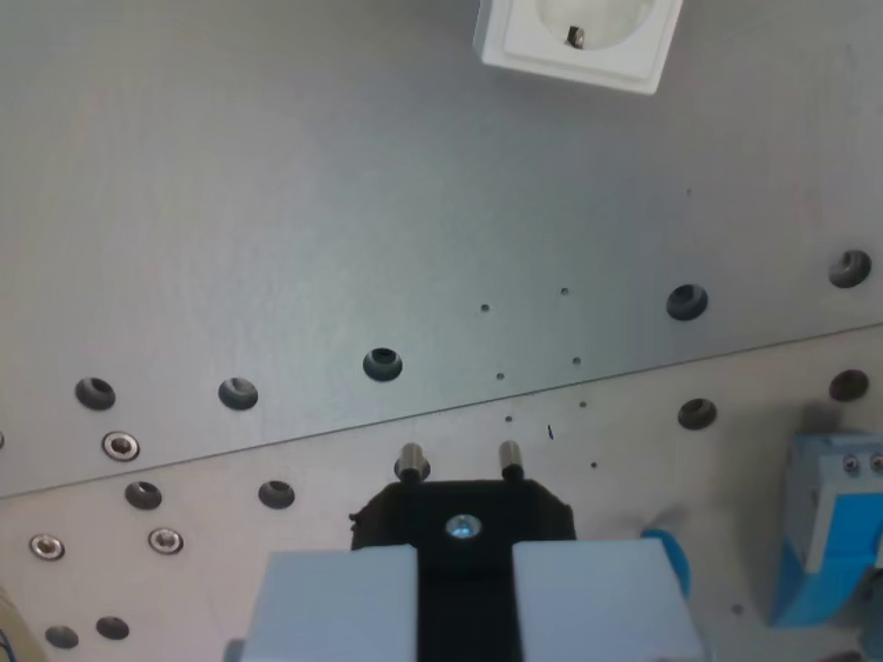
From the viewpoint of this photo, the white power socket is 27.5 cm away.
